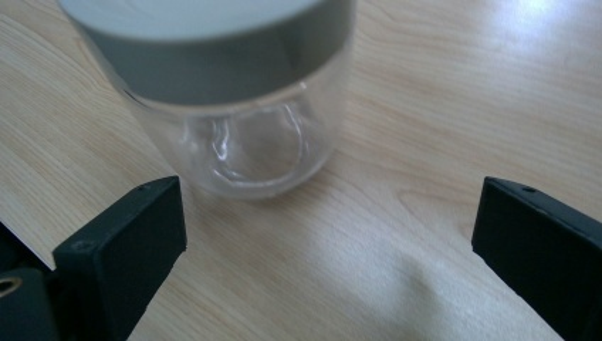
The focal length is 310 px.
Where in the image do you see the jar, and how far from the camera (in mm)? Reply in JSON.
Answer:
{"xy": [234, 134], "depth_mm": 158}

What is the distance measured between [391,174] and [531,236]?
0.239ft

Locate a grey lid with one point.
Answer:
(213, 49)

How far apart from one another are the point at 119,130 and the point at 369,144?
0.131m

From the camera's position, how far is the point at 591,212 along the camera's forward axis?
12.9cm

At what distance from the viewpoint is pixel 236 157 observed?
15.0 centimetres

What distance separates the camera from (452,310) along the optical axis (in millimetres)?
112

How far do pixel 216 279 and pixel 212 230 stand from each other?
21mm

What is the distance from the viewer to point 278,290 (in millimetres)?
119

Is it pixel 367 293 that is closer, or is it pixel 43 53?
pixel 367 293

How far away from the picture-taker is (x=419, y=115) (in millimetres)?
160

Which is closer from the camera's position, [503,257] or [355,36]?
[503,257]

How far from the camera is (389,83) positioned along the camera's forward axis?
17.3cm

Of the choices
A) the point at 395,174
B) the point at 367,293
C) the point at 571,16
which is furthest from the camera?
the point at 571,16

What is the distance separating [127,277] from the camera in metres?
0.065

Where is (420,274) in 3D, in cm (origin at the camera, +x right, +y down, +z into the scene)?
(4.7, 4.0, 12.0)

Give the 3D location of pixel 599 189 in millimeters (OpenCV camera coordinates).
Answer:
(132, 8, 134)

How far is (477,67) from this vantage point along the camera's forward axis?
0.176 meters

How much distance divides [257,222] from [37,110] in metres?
0.148
